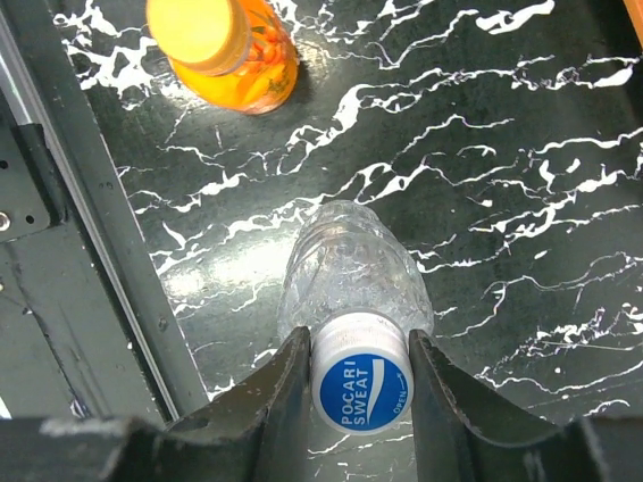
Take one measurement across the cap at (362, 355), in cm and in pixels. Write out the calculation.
Actual size ~ 3.5 cm
Endpoints: (362, 312), (362, 434)
Size in the image = 434 - 312 = 122 px
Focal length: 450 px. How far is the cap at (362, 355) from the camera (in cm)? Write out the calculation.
Depth = focal length * actual size / size in the image = 450 * 3.5 / 122 = 12.9 cm
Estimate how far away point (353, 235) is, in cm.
17.5
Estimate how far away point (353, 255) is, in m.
0.163
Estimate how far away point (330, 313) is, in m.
0.145
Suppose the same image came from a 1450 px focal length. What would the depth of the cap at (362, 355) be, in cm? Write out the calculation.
Depth = focal length * actual size / size in the image = 1450 * 3.5 / 122 = 41.6 cm
